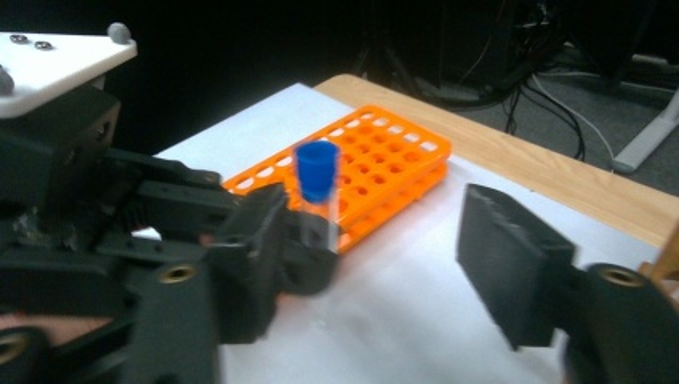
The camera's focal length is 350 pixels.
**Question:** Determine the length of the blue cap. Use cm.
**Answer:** Somewhere around 2.3 centimeters.

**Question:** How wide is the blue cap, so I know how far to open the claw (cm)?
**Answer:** Around 1.4 centimeters, I'd say.

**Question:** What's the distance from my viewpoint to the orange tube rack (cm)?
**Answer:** That's 33.3 centimeters.

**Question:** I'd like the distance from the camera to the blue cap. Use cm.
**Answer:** Roughly 12.5 centimeters from the viewpoint.

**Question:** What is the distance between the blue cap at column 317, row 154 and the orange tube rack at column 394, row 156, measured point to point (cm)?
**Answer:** About 21.7 centimeters.

